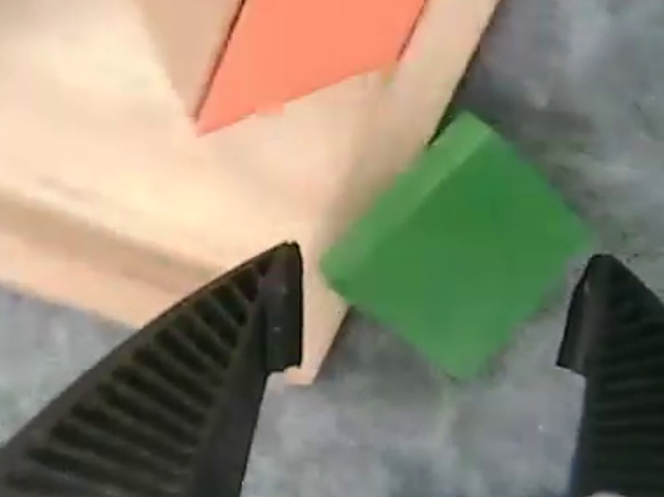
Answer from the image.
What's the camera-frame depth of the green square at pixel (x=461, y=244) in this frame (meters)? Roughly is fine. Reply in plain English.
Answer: The green square at pixel (x=461, y=244) lies at roughly 0.13 m from the camera.
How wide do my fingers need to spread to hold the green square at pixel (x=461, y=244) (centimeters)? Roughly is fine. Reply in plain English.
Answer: Width-wise, the green square at pixel (x=461, y=244) comes in at 4 cm.
